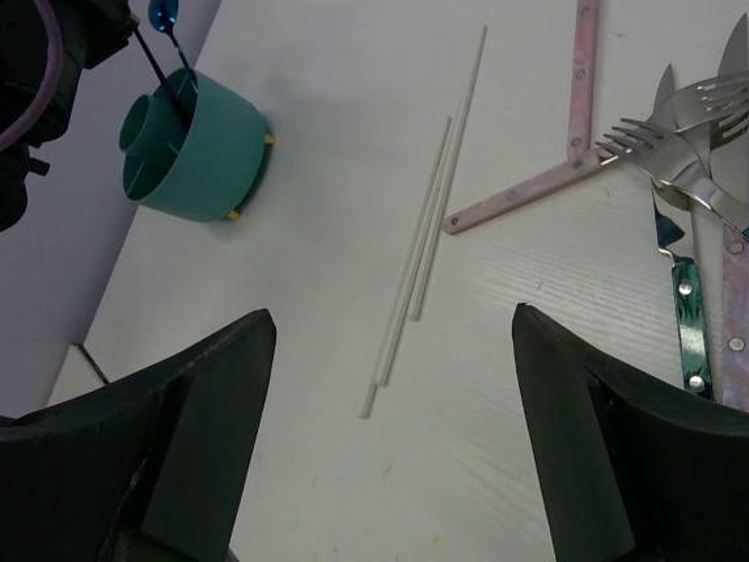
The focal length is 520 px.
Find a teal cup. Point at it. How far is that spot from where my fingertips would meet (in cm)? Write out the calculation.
Where the fingertips would meet: pixel (392, 318), depth ≈ 14.9 cm
Teal cup: pixel (199, 151), depth ≈ 47.4 cm
Forward = object depth - fingertip depth = 47.4 - 14.9 = 32.5 cm
Right of the fingertips ≈ -18.9 cm
Down from the fingertips ≈ -11.1 cm
Straight-line distance = sqrt(forward^2 + right^2 + down^2) = sqrt(32.5^2 + (-18.9)^2 + (-11.1)^2) = 39.2 cm
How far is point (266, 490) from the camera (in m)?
0.41
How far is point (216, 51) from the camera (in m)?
0.73
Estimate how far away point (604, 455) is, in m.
0.08
